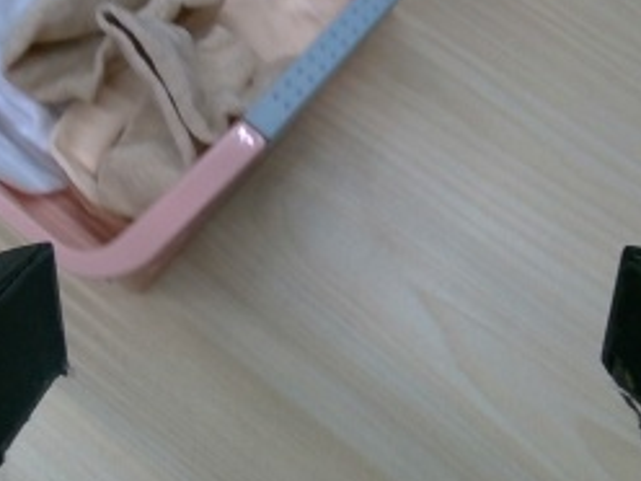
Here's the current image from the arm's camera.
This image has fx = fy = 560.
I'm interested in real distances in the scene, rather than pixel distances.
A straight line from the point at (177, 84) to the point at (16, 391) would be 13.3 cm long.
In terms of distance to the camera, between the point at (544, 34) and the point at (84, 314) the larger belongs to the point at (544, 34).
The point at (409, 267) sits 25.1 cm from the camera.
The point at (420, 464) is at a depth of 22.9 cm.
